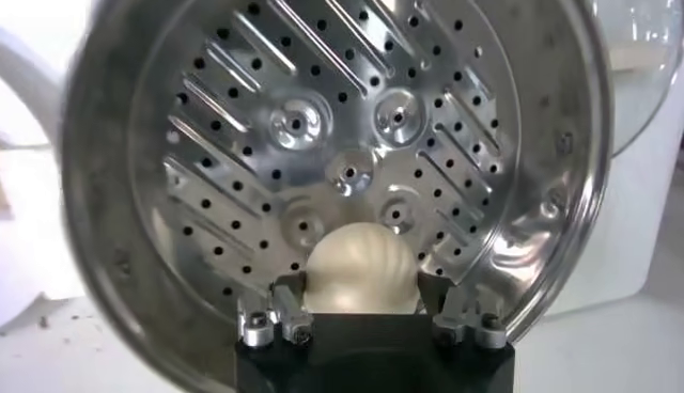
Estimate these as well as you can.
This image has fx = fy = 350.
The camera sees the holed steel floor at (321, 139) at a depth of 238 millimeters.
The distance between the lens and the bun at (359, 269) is 221 millimeters.
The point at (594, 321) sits 539 millimeters from the camera.
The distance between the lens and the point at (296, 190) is 243 millimeters.
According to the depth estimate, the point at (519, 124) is 270 millimeters from the camera.
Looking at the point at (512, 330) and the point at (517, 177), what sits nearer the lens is the point at (512, 330).
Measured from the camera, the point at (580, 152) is 225 millimeters away.
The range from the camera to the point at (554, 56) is 217 millimeters.
